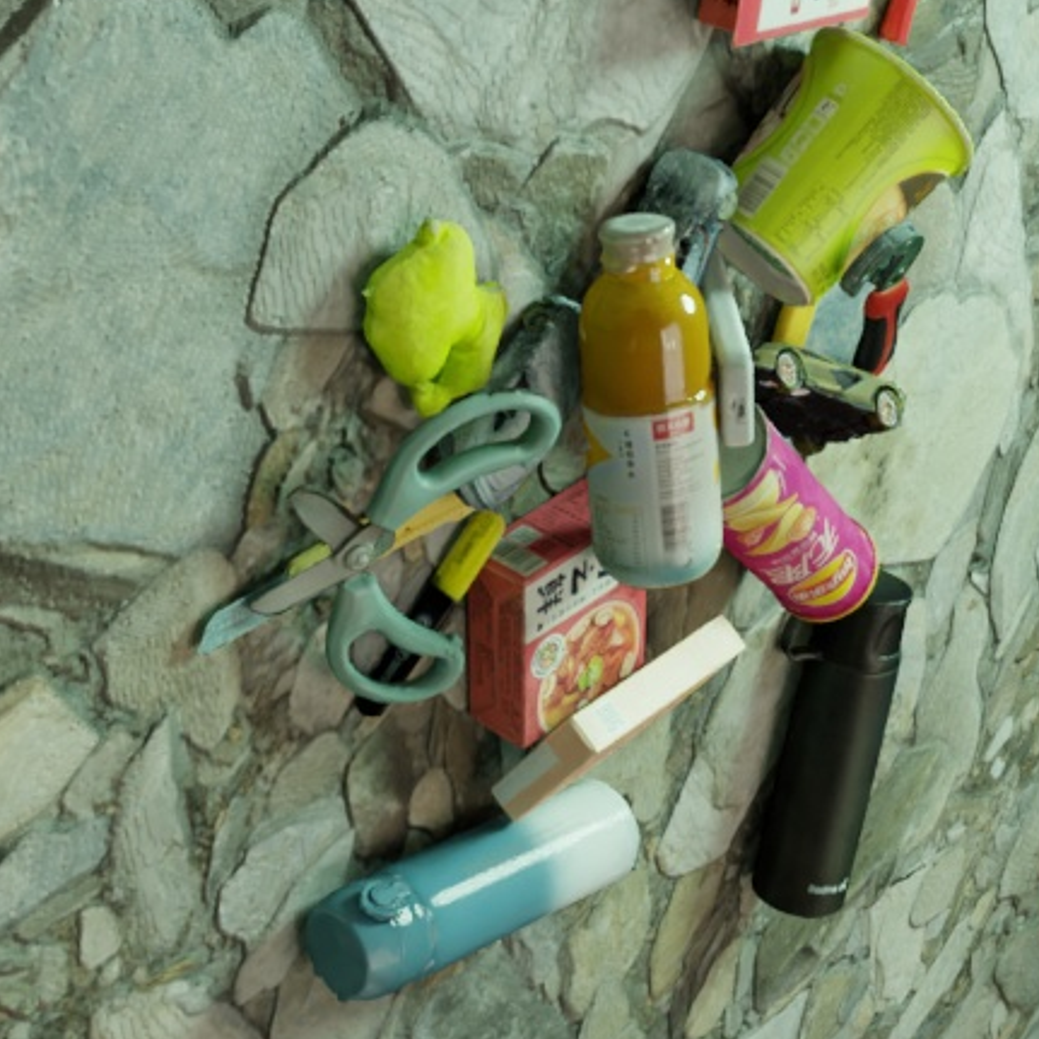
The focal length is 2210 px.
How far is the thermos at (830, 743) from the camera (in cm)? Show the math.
Edges: (882, 570), (823, 917)
Physical size across the view ≈ 24.0 cm
Size in pixels = √((882 − 823)² + (917 − 570)²) = 352 px
Depth = focal length × physical size ÷ size in pixels = 2210 × 24.0 ÷ 352 = 150.7 cm
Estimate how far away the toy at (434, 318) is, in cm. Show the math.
Edges: (394, 253), (478, 391)
Physical size across the view ≈ 7.6 cm
Size in pixels = √((478 − 394)² + (391 − 253)²) = 162 px
Depth = focal length × physical size ÷ size in pixels = 2210 × 7.6 ÷ 162 = 103.7 cm
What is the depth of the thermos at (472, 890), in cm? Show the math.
Edges: (311, 966), (632, 812)
Physical size across the view ≈ 19.6 cm
Size in pixels = √((632 − 311)² + (966 − 812)²) = 356 px
Depth = focal length × physical size ÷ size in pixels = 2210 × 19.6 ÷ 356 = 121.7 cm
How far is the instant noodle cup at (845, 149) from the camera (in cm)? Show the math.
Edges: (731, 264), (923, 75)
Physical size across the view ≈ 14.6 cm
Size in pixels = √((923 − 731)² + (264 − 75)²) = 269 px
Depth = focal length × physical size ÷ size in pixels = 2210 × 14.6 ÷ 269 = 119.9 cm
